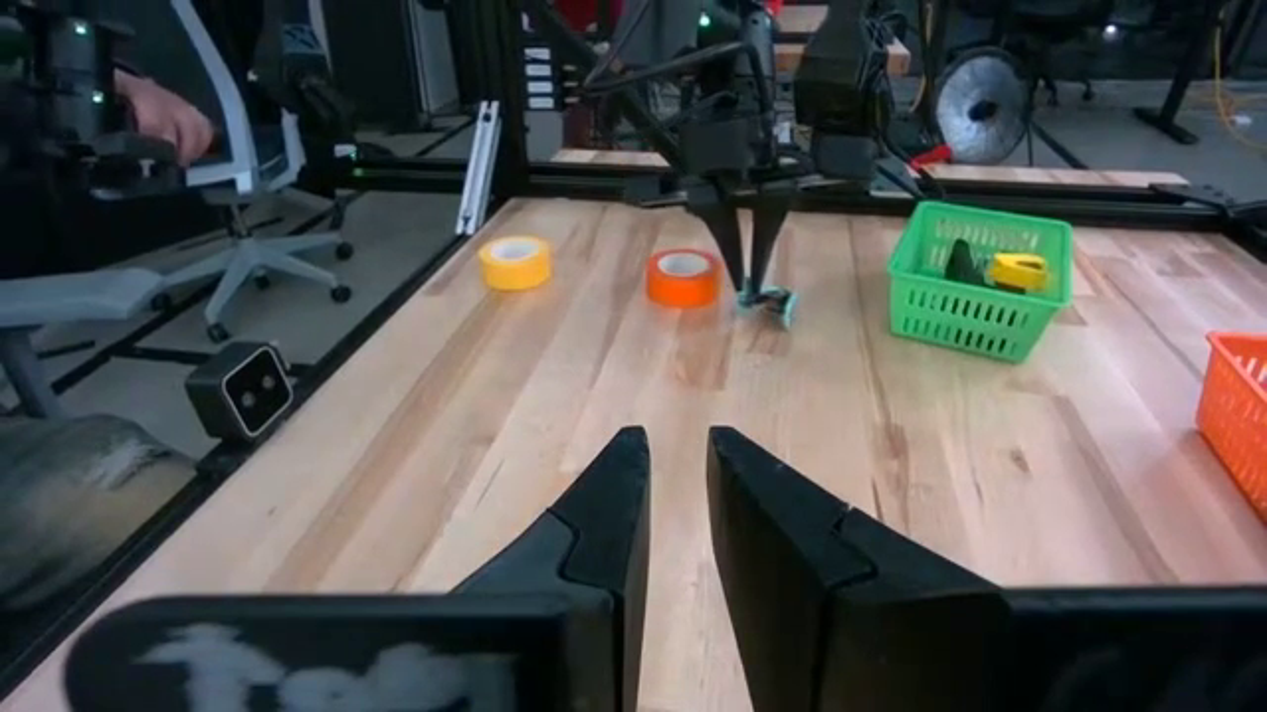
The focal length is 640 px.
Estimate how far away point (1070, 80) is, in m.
3.604
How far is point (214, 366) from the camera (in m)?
0.373
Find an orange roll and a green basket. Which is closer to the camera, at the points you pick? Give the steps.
Orange roll: at (683, 269), depth ≈ 54.1 cm
Green basket: at (978, 319), depth ≈ 43.5 cm
Comparison: 43.5 < 54.1
Closer to the camera: green basket
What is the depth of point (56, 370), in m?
1.992
